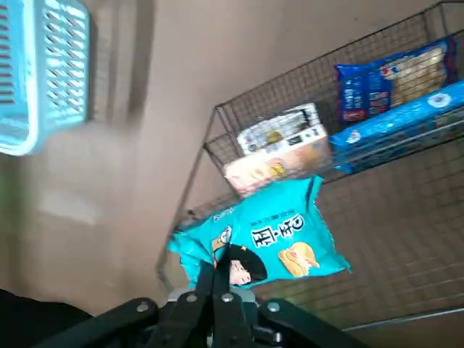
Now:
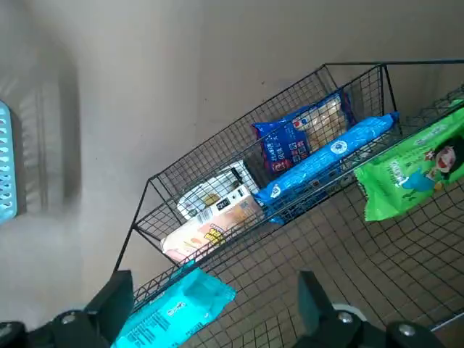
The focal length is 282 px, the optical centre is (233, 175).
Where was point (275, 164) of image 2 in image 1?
[348, 114]
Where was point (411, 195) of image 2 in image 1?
out of view
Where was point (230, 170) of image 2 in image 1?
[299, 111]
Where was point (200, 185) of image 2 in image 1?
[265, 121]
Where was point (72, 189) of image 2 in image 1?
[137, 105]
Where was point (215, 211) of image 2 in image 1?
[285, 146]
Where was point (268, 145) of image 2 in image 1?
[346, 90]
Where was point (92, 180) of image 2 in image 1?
[157, 100]
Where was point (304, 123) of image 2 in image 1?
[393, 72]
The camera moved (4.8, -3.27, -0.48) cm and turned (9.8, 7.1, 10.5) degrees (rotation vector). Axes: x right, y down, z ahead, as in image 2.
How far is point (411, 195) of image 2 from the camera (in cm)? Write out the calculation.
Same point in image 1: out of view, so can't triangulate
Estimated depth ~ 21.5 cm
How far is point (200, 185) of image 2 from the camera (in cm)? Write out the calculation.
Same point in image 1: (265, 121)
Lens distortion: small
With the camera's turn undone = (265, 121) rotated by (-9.8, -7.1, -10.5) degrees = (224, 168)
Disparity in x = 224 - 200 = 24 px
Pixels from centre = 224 - 233 = -9 px
Depth = (focal length * move right - pixels from centre * move ahead) / disparity = (282 * 4.8 - (-9) * (-0.48)) / 24 = (1353.6 - 4.32) / 24 = 1349.28 / 24 = 56.2 cm
